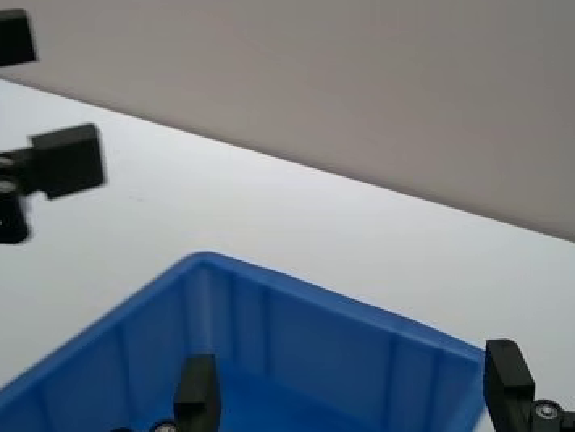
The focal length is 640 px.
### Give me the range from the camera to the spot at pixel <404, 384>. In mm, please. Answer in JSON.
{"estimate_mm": 316}

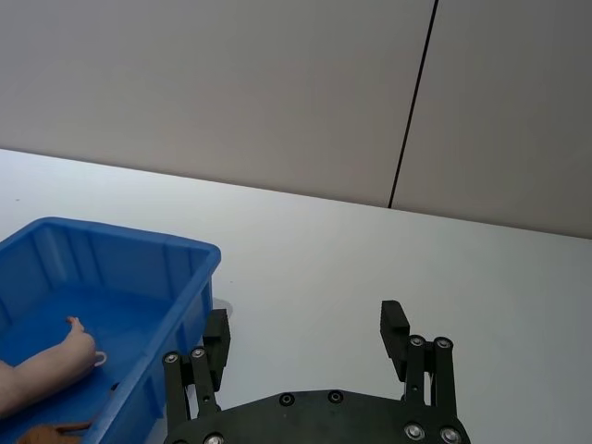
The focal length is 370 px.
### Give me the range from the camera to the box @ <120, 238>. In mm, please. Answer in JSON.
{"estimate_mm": 322}

